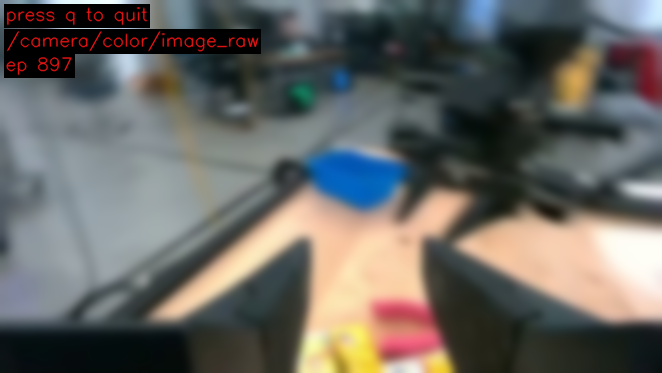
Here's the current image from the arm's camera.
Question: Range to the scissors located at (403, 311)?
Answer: 34.1 centimeters

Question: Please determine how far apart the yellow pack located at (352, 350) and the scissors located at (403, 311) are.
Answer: 7.9 centimeters

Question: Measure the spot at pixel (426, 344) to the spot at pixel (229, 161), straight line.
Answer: 308.5 centimeters

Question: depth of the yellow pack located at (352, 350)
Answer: 28.7 centimeters

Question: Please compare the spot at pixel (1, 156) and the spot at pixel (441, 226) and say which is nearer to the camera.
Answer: the spot at pixel (441, 226)

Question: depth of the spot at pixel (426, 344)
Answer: 30.2 centimeters

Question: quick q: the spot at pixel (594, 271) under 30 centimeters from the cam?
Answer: no

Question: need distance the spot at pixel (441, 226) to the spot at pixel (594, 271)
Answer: 19.9 centimeters

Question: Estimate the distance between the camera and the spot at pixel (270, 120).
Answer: 457.0 centimeters

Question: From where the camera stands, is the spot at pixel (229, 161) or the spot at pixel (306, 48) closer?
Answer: the spot at pixel (229, 161)

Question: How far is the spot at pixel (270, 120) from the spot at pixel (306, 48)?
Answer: 132.1 centimeters

